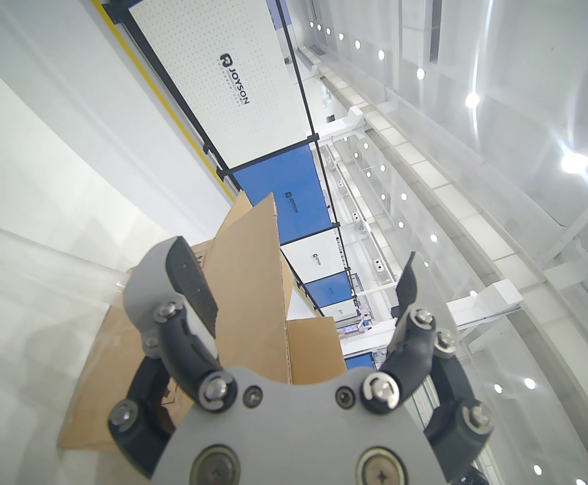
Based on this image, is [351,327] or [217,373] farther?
[351,327]

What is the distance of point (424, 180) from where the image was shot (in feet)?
17.790

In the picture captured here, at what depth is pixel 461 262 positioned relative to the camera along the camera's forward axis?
16.571 feet

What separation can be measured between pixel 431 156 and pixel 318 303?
471.3 cm

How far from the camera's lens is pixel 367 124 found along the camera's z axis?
6887 millimetres

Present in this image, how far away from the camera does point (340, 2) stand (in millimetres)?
6122

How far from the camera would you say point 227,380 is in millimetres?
60

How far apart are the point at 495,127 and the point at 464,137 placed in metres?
0.733

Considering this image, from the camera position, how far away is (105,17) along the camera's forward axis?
126.0 centimetres

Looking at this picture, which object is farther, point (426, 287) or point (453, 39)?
point (453, 39)

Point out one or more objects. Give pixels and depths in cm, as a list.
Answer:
- box (248, 293): 19.8 cm

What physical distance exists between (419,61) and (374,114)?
6.984 ft

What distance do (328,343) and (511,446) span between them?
743.9 centimetres

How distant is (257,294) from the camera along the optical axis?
0.191 meters

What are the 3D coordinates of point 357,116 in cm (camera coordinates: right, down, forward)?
(172.7, -385.3, 661.5)

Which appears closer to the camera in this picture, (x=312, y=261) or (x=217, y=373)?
(x=217, y=373)

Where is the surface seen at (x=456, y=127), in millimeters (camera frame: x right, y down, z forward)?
(3440, -2540, 4653)

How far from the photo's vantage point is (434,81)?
4.717m
